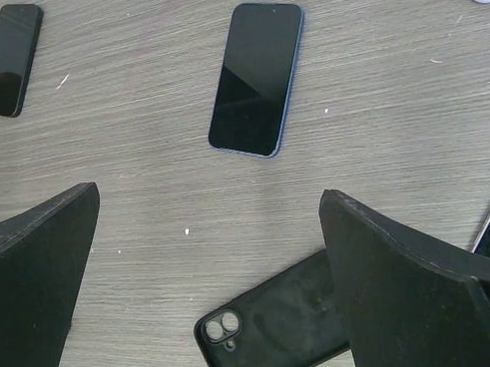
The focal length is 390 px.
From the lens, the phone case at pixel (288, 328) is about 32.8 centimetres away.
Compared with the jaws, the phone case at pixel (288, 328) is off to the right.
